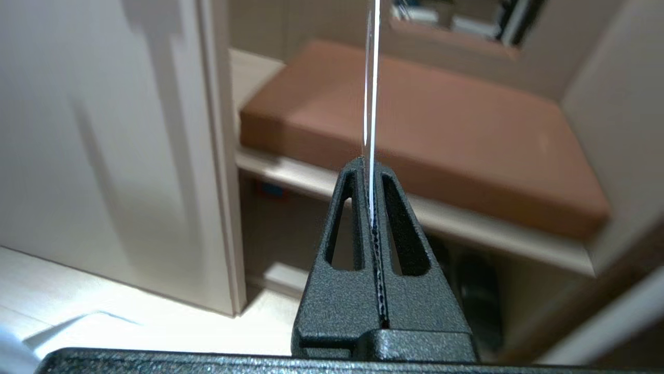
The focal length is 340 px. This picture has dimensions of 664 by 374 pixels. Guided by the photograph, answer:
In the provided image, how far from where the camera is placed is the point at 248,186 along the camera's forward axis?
1034 millimetres

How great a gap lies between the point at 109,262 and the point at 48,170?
0.913 ft

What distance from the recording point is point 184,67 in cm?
42.6

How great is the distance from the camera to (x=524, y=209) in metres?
0.59

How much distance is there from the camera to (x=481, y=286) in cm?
88.9

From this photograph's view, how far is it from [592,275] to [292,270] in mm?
646

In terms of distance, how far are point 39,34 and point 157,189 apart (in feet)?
0.88

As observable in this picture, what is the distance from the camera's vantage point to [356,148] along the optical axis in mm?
617

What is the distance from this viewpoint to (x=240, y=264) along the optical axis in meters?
0.74

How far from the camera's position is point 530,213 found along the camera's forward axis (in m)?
0.59

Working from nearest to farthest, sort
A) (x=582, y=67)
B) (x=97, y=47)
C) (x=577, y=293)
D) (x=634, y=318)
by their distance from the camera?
(x=97, y=47) → (x=634, y=318) → (x=577, y=293) → (x=582, y=67)

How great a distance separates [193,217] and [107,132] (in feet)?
0.64

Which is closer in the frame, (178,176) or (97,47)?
(97,47)

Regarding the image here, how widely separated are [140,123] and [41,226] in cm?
51.8

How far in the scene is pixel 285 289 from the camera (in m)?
0.87

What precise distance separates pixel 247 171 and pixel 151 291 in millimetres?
470

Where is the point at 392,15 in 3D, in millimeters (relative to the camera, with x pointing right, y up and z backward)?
(150, 448, -870)

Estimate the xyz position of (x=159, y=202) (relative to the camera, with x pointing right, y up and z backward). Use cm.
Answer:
(-32.3, -2.8, -61.5)

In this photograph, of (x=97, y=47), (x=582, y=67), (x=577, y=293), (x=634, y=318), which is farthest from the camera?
(x=582, y=67)

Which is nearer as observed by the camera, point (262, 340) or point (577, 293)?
point (577, 293)

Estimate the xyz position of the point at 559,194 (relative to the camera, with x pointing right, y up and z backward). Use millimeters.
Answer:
(384, -12, -568)

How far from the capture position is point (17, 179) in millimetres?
681
